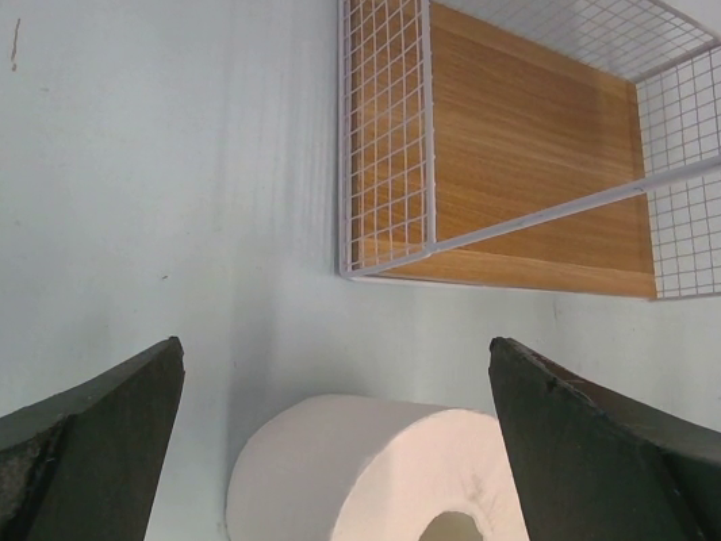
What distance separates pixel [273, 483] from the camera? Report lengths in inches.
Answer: Maybe 8.4 in.
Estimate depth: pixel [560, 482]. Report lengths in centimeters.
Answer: Pixel [560, 482] sits about 10.3 cm away.
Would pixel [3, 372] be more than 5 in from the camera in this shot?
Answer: Yes
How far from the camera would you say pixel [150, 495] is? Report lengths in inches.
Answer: Depth: 4.8 in.
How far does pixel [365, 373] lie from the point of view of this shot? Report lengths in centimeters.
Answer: The depth is 30.6 cm.
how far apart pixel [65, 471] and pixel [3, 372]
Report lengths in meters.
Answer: My estimate is 0.166 m.
